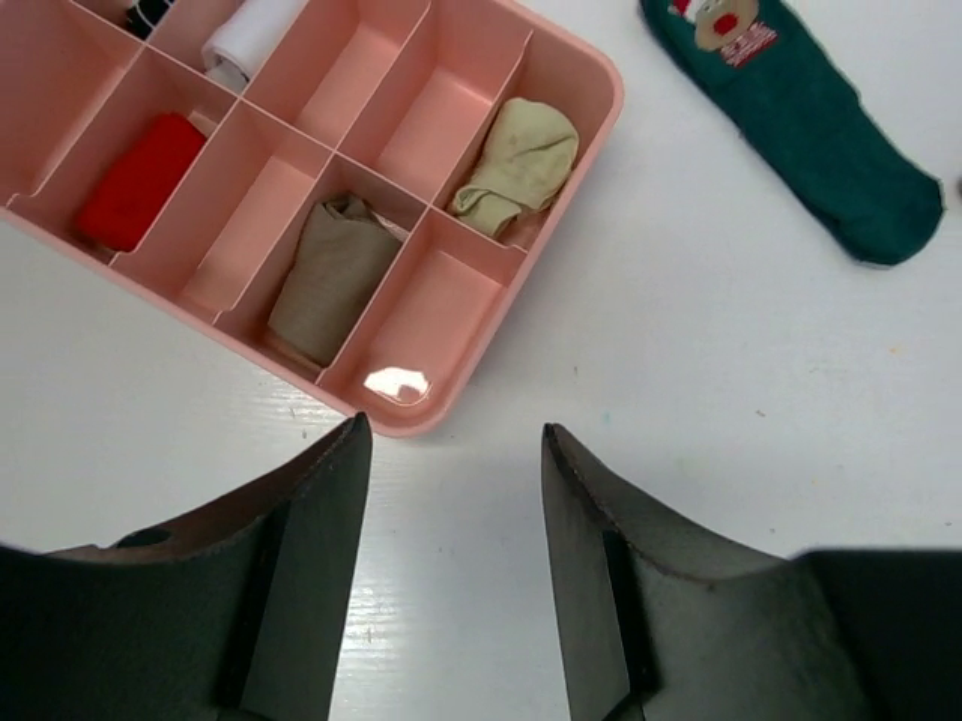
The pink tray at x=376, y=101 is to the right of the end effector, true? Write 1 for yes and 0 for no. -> 0
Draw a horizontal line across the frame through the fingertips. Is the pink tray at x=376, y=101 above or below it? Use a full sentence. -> In the frame, the pink tray at x=376, y=101 is above the fingertips.
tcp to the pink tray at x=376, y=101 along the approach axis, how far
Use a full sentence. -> In the pointing direction, the distance still to close between the jaws and the pink tray at x=376, y=101 is 24.3 cm.
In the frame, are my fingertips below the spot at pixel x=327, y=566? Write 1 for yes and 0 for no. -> 0.
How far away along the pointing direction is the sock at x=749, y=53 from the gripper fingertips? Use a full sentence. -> Moving straight along its axis, the tool tip reaches the level of the sock at x=749, y=53 after 34.4 cm.
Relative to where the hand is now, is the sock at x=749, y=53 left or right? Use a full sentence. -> Aligning the TCP with the sock at x=749, y=53 requires a shift to the right.
